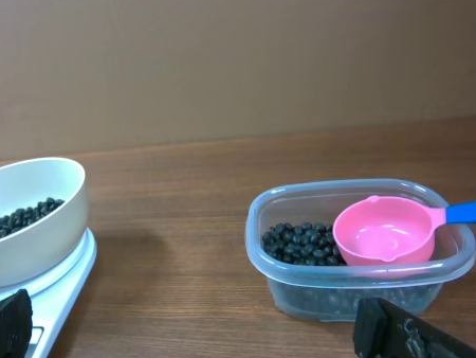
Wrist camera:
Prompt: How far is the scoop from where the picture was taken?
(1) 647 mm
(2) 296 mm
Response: 2

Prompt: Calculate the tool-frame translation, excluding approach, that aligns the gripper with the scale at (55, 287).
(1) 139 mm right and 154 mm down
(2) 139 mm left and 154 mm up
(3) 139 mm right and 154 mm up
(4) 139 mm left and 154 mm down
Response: 4

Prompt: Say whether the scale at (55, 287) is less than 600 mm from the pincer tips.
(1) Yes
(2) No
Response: 1

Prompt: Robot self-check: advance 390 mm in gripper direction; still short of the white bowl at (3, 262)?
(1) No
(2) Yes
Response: 1

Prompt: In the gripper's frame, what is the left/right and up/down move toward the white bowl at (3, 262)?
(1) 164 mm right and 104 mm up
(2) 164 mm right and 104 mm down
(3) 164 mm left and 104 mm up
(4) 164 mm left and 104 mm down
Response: 4

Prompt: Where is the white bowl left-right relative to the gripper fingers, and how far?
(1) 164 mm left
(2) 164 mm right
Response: 1

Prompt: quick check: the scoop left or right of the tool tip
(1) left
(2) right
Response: 2

